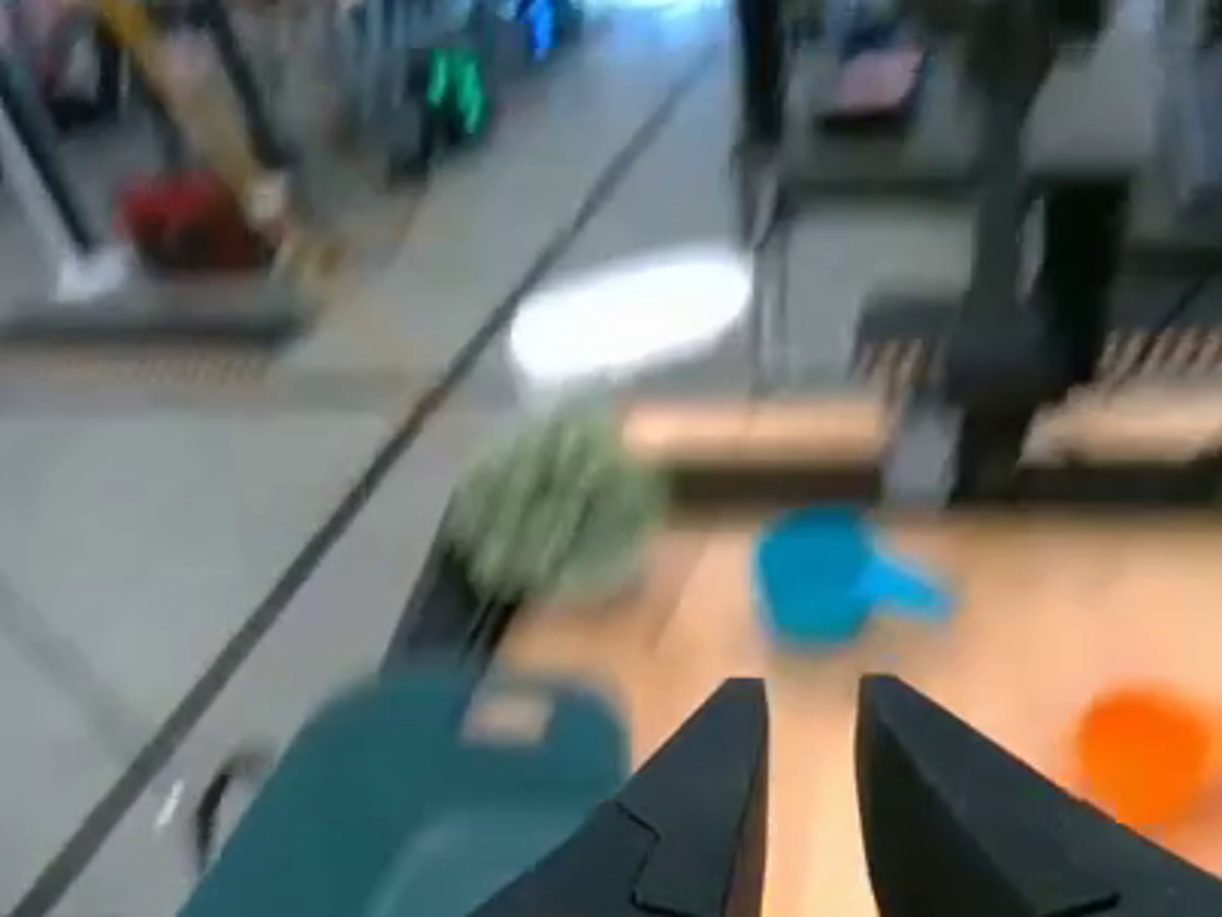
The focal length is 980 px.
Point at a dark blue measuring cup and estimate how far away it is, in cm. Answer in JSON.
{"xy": [833, 576], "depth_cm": 68.7}
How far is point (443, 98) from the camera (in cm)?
419.2
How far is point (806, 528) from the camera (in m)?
0.715
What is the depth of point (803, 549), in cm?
70.2
